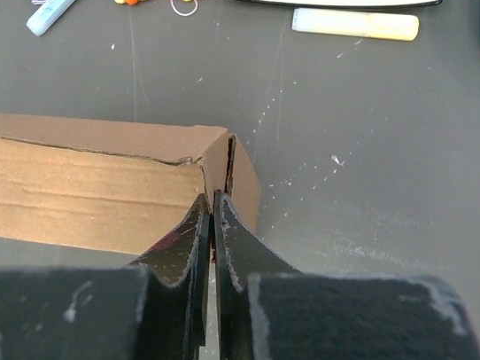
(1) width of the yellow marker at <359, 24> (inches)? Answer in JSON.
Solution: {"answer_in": 0.9}
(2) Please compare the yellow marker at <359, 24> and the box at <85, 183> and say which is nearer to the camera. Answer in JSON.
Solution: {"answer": "box"}
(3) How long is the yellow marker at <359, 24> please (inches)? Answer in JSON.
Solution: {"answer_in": 4.6}
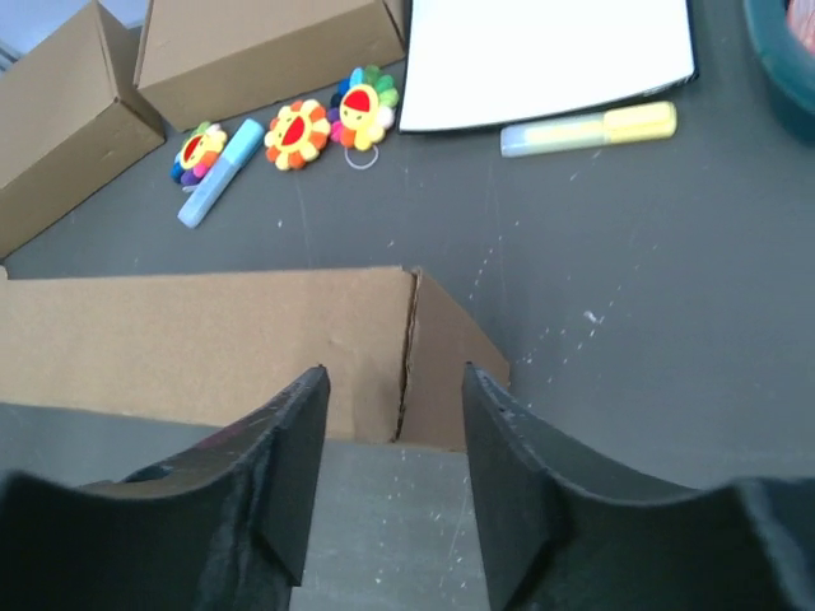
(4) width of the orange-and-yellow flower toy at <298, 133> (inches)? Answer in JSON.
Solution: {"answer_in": 2.6}
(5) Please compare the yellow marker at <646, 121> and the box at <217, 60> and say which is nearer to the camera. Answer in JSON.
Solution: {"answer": "yellow marker"}
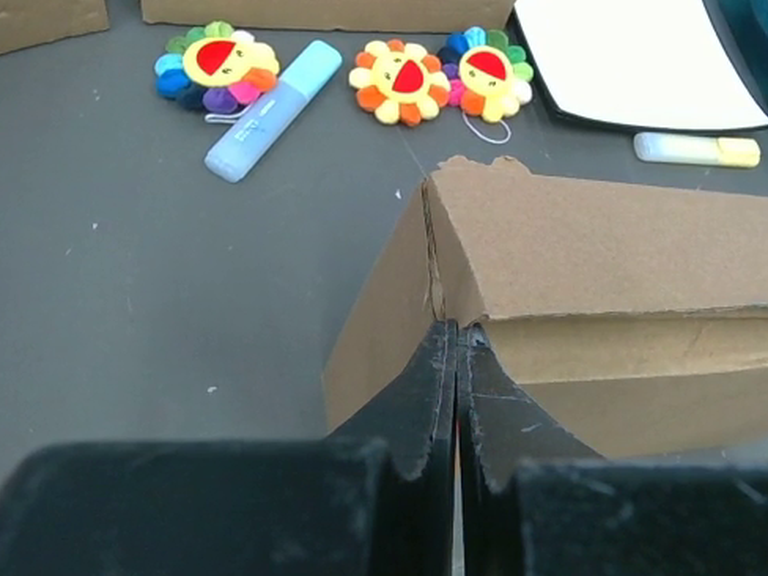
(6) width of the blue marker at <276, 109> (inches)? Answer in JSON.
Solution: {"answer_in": 0.9}
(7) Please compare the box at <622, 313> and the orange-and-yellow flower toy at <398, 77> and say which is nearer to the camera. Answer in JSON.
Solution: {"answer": "box"}
